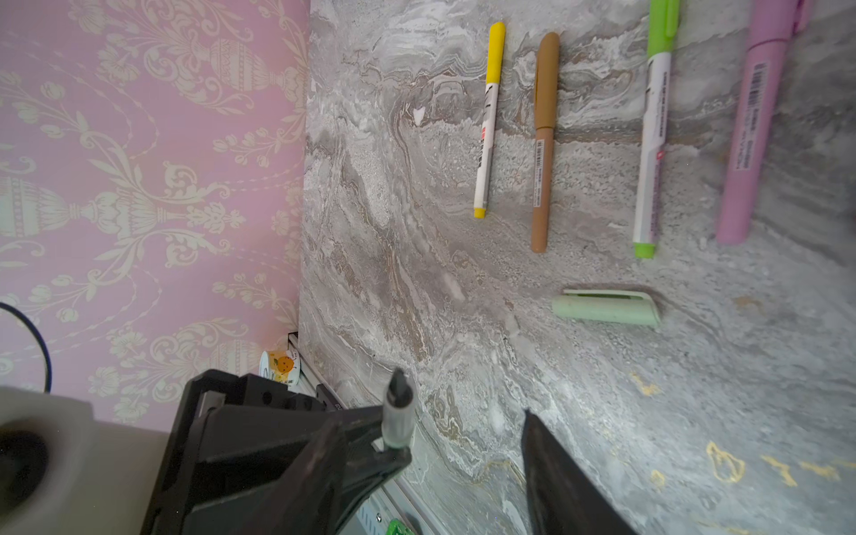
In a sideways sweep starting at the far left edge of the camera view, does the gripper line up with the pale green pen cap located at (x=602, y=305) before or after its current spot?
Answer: after
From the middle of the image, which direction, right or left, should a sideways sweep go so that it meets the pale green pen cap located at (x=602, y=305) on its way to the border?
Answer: right
